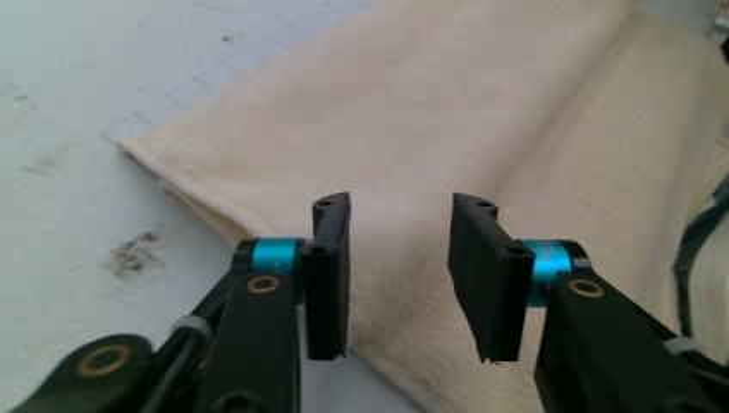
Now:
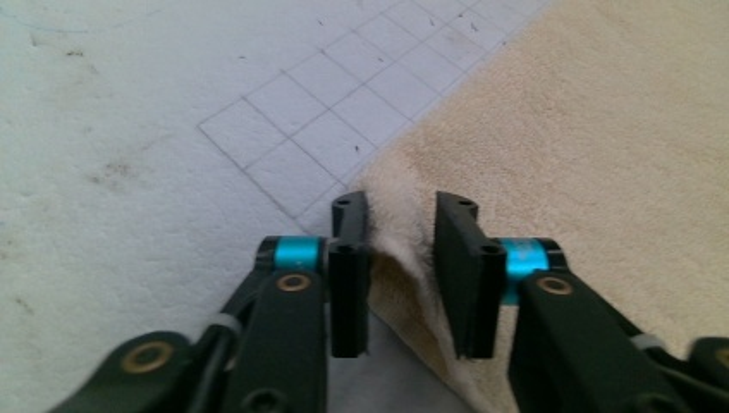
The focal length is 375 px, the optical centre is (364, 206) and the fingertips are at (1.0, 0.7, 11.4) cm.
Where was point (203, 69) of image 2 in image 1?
[110, 98]
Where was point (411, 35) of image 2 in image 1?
[265, 61]
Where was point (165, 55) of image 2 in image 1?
[84, 92]
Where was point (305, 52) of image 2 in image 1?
[184, 81]
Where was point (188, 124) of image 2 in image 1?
[95, 133]
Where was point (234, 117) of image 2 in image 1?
[129, 126]
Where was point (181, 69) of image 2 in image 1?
[94, 100]
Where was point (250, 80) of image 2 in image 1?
[142, 102]
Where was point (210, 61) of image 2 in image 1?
[115, 93]
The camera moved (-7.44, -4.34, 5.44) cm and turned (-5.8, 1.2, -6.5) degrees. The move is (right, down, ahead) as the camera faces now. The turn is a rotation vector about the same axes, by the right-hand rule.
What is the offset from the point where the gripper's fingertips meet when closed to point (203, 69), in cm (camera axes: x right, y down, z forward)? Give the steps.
Match in image 1: (110, 98)
Lens distortion: small
Corrected for the turn = (110, 98) rotated by (5.8, -1.2, 6.5) degrees = (105, 23)
Shift in x = 105 − 203 = -98 px
Pixels from centre = 105 − 364 = -259 px
Depth = (focal length × move right − pixels from centre × move ahead) ÷ shift = (375 × (-7.44) − (-259) × 5.44) ÷ (-98) = (-2790 − (-1408.96)) ÷ (-98) = -1381.04 ÷ (-98) = 14.1 cm
Right of the camera = (x − centre x) × depth ÷ focal length = (203 − 364) × 14.1 ÷ 375 = -6.1 cm
Down from the camera = (y − centre y) × depth ÷ focal length = (69 − 206) × 14.1 ÷ 375 = -5.2 cm
Offset = (right, down, depth) − fingertips = (-6.1, -5.2, 14.1) − (1.0, 0.7, 11.4) = (-7.1, -5.9, 2.7) cm
Between the fingers? no
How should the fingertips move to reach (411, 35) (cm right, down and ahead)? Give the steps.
Match in image 1: (265, 61)
Lens distortion: small
Corrected for the turn = (265, 61) rotated by (5.8, -1.2, 6.5) degrees = (272, 3)
Shift in x = 272 − 411 = -139 px
Pixels from centre = 272 − 364 = -92 px
Depth = (focal length × move right − pixels from centre × move ahead) ÷ shift = (375 × (-7.44) − (-92) × 5.44) ÷ (-139) = (-2790 − (-500.48)) ÷ (-139) = -2289.52 ÷ (-139) = 16.5 cm
Right of the camera = (x − centre x) × depth ÷ focal length = (411 − 364) × 16.5 ÷ 375 = 2.1 cm
Down from the camera = (y − centre y) × depth ÷ focal length = (35 − 206) × 16.5 ÷ 375 = -7.5 cm
Offset = (right, down, depth) − fingertips = (2.1, -7.5, 16.5) − (1.0, 0.7, 11.4) = (1.1, -8.2, 5.1) cm
Between the fingers? no
